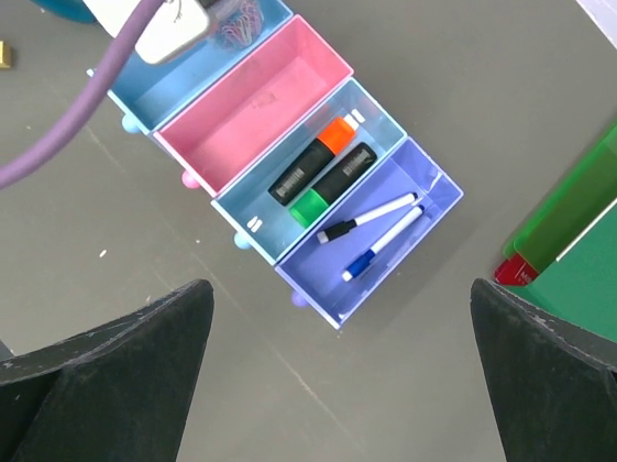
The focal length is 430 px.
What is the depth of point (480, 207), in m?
0.466
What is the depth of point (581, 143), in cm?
48.7
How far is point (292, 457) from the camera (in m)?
0.421
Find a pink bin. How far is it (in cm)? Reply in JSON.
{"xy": [253, 106], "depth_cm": 44.0}
